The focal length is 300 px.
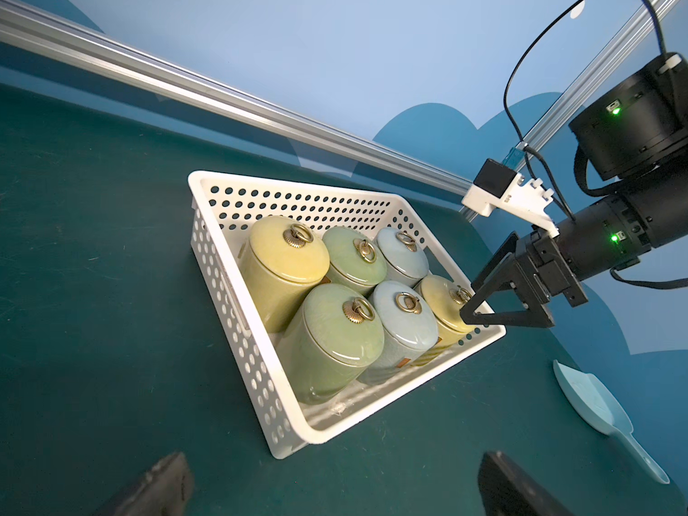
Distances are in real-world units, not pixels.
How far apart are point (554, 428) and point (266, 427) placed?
454 millimetres

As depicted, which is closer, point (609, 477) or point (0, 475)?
point (0, 475)

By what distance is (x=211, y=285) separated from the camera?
289 millimetres

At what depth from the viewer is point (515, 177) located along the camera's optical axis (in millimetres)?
285

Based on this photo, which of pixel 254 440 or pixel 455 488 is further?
pixel 455 488

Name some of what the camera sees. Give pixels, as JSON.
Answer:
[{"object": "pale blue scoop", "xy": [587, 395]}]

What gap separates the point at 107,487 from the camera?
175mm

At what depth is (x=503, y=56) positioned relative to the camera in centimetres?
59.0

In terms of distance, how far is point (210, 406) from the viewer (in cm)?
23.5

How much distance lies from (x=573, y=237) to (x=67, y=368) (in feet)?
1.362

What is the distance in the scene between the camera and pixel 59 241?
10.21 inches

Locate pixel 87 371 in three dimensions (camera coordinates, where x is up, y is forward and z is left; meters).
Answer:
(-0.077, 0.209, 0.186)

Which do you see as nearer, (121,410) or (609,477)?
(121,410)

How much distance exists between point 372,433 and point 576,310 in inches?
24.03

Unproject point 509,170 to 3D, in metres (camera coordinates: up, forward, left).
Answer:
(0.072, 0.285, -0.148)

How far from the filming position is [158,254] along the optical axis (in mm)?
299

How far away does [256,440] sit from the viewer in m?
0.236

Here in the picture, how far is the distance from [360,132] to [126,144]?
37.0 cm
